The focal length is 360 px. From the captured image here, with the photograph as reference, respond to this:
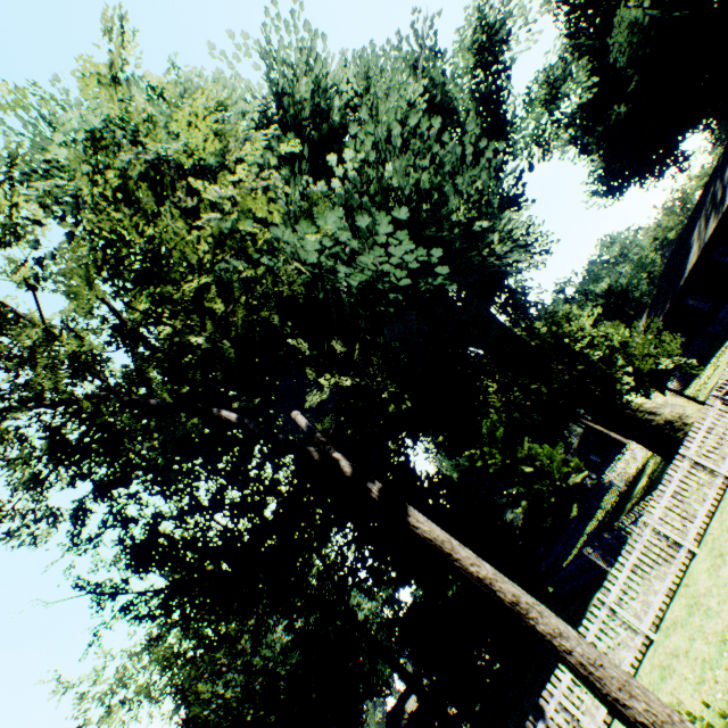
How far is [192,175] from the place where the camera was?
49.3 feet

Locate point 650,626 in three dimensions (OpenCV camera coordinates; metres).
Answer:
(7.01, 6.43, 8.92)

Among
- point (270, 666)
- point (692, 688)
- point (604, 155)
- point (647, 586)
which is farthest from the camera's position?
point (604, 155)

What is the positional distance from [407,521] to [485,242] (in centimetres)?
1474

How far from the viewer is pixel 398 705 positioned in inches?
1855

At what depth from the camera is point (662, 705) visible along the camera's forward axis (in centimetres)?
537

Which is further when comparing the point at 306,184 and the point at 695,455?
the point at 306,184

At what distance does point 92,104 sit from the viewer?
1404 centimetres

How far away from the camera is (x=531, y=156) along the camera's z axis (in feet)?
96.6

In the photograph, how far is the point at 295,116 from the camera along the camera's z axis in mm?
19609

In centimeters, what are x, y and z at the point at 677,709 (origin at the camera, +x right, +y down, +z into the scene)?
(545, 600, 633)

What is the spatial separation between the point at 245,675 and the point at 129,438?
35870mm

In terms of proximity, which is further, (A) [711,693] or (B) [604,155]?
(B) [604,155]

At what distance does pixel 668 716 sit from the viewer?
5.27 metres

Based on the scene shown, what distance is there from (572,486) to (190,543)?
4236cm

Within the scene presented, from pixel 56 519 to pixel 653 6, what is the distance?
5251cm

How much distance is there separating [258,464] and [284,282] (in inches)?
204

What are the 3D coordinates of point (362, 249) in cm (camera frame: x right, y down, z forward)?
(-6, -431, 1373)

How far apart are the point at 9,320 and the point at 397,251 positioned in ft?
32.3

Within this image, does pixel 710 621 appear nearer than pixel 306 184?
Yes

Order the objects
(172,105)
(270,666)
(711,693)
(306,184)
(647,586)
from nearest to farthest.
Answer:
(711,693) → (647,586) → (172,105) → (306,184) → (270,666)

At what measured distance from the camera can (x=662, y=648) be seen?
8.09 meters

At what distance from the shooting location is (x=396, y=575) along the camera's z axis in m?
25.4
